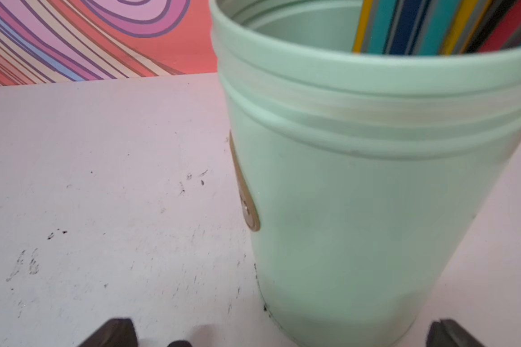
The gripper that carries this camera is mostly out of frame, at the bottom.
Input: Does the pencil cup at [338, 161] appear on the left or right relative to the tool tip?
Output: right
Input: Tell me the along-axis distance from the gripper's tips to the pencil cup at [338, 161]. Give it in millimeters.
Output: 11
